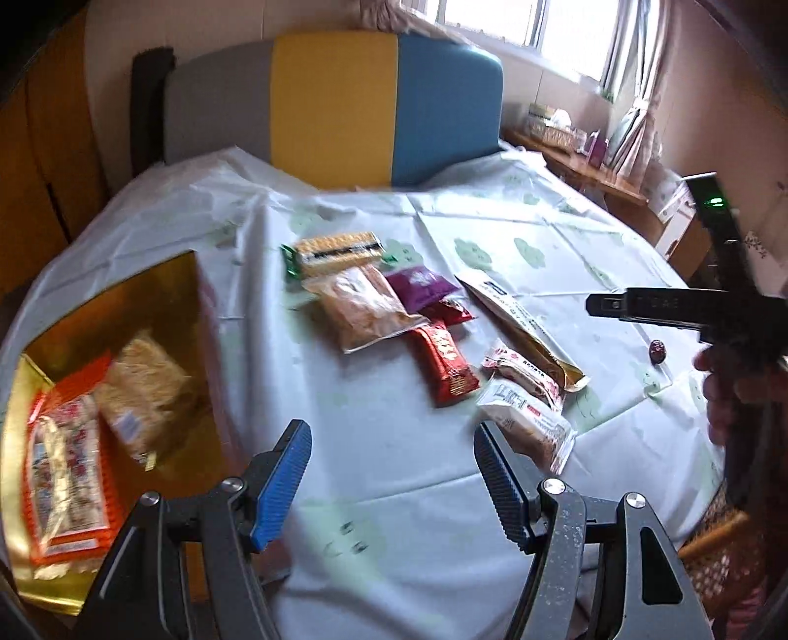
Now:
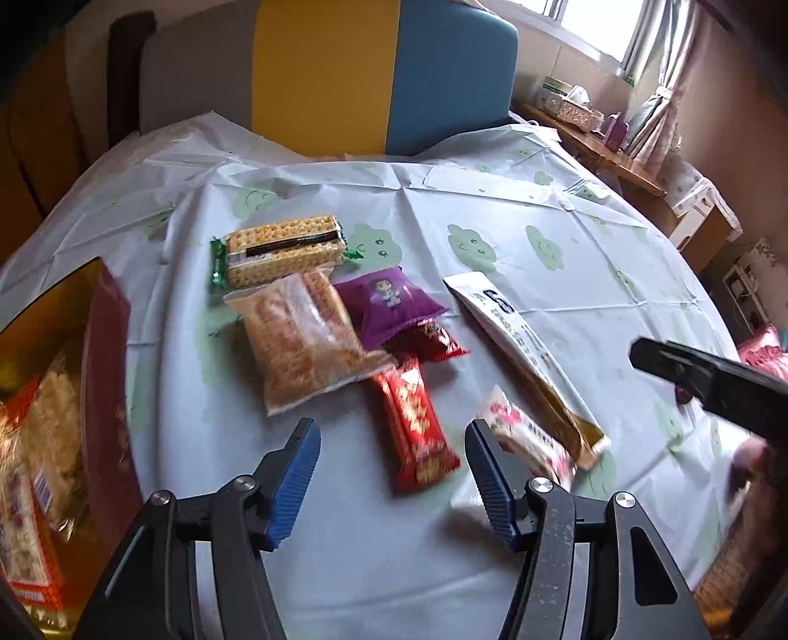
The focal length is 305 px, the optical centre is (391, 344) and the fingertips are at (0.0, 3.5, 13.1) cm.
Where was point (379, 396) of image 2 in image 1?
[420, 340]
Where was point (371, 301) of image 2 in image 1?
[410, 283]
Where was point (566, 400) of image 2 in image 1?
[551, 349]
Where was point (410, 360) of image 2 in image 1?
[438, 321]
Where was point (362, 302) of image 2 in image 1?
[403, 285]
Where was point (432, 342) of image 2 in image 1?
[451, 310]
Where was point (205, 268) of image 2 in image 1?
[279, 265]
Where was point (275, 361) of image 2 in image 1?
[350, 319]
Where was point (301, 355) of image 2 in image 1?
[368, 315]
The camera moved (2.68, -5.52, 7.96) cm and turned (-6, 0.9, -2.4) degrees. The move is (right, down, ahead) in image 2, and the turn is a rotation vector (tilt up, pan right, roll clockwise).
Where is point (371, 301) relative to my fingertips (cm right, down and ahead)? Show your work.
In image 1: (410, 283)
Lens distortion: small
Corrected for the turn = (410, 283) rotated by (6, -0.9, 2.4) degrees = (409, 250)
Parallax in y = 250 - 301 = -51 px
Pixels from centre = 250 - 344 = -94 px
Depth = (focal length * move down - pixels from centre * move ahead) / parallax = (305 * (-5.52) - (-94) * 7.96) / (-51) = (-1683.6 - (-748.24)) / (-51) = -935.36 / (-51) = 18.3 cm
Right of the camera = (x - centre x) * depth / focal length = (371 - 391) * 18.3 / 305 = -1.2 cm
Down from the camera = (y - centre y) * depth / focal length = (301 - 344) * 18.3 / 305 = -2.6 cm
From the fingertips = (right, down, depth) - fingertips = (-1.2, -2.6, 18.3) - (0.0, 3.5, 13.1) = (-1.2, -6.1, 5.2) cm
Would the fingertips close on that exact spot? no
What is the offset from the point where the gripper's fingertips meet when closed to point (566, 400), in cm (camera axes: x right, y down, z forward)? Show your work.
In image 1: (551, 349)
Lens distortion: too large to triangulate
Depth by eye ≈ 18.3 cm
Right of the camera ≈ 12.0 cm
Down from the camera ≈ 3.8 cm
From the fingertips = (right, down, depth) - fingertips = (12.0, 3.8, 18.3) - (0.0, 3.5, 13.1) = (12.0, 0.3, 5.2) cm
Would the fingertips close on that exact spot? no
